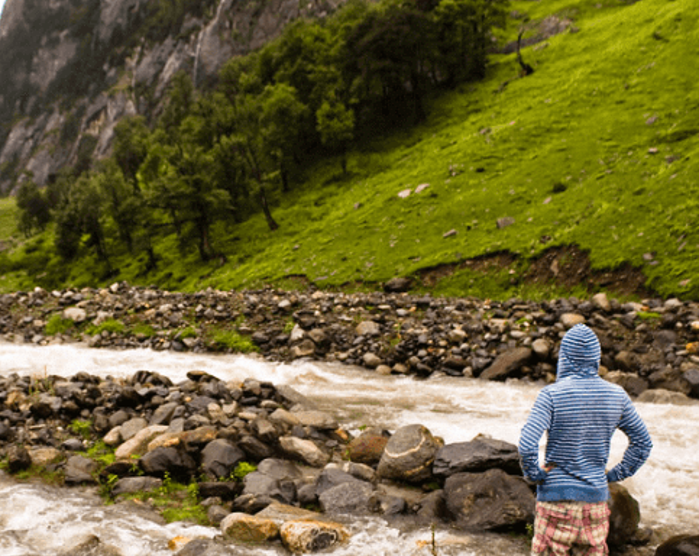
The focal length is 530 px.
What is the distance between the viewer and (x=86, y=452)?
12.4 meters

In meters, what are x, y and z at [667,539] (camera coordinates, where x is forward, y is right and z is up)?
(8.52, 5.04, -4.18)

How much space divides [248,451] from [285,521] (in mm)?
3527

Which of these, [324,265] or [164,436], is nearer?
[164,436]

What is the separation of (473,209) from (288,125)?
3305 cm

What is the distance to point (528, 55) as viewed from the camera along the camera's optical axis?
245ft

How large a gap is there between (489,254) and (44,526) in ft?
93.7

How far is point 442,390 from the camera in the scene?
18449mm

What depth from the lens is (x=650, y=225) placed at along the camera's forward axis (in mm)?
27902

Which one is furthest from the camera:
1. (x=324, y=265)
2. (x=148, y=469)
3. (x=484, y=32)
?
(x=484, y=32)

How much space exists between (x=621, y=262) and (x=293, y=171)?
50.1 meters

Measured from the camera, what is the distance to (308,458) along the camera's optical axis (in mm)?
12308

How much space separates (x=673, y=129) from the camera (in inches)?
1517

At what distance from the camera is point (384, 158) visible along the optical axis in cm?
6299

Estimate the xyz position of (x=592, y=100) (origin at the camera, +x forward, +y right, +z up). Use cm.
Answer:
(4998, 2129, 1550)

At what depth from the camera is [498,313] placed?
23.1 meters

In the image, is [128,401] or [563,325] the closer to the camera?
[128,401]

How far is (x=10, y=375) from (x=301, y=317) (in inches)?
501

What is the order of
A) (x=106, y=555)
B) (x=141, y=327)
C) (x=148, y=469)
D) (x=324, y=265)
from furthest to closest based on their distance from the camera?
(x=324, y=265), (x=141, y=327), (x=148, y=469), (x=106, y=555)

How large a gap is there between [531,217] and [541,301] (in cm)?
1186

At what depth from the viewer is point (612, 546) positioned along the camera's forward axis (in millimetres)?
8516

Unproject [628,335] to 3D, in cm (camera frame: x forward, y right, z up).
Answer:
(1970, 996, -212)
